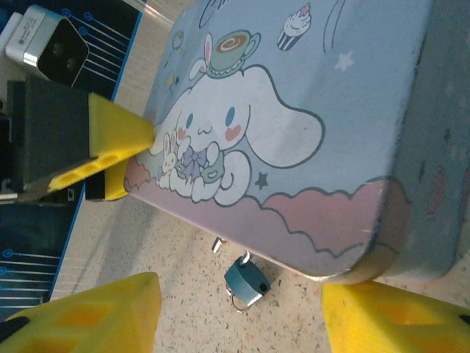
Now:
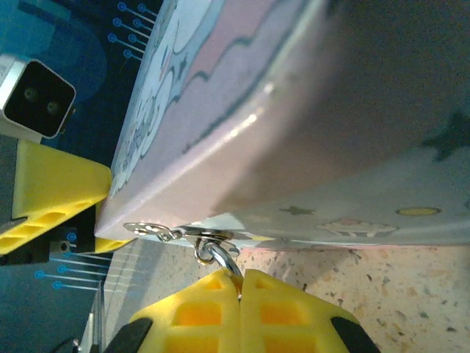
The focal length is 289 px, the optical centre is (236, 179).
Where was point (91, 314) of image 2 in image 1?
hidden
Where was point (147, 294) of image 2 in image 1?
hidden
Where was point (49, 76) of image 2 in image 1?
moved
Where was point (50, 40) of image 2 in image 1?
out of view
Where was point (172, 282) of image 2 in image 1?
hidden
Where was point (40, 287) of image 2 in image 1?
out of view
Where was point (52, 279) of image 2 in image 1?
out of view
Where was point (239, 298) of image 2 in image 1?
moved
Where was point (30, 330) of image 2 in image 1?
out of view
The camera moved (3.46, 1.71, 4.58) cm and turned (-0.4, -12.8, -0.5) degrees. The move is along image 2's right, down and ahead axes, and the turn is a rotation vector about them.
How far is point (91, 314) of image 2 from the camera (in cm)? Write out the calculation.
Same point in image 1: hidden, so can't triangulate
Depth by eye ~ 64.5 cm
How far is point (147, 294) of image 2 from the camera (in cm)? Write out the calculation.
Same point in image 1: hidden, so can't triangulate
Depth by eye ~ 29.9 cm
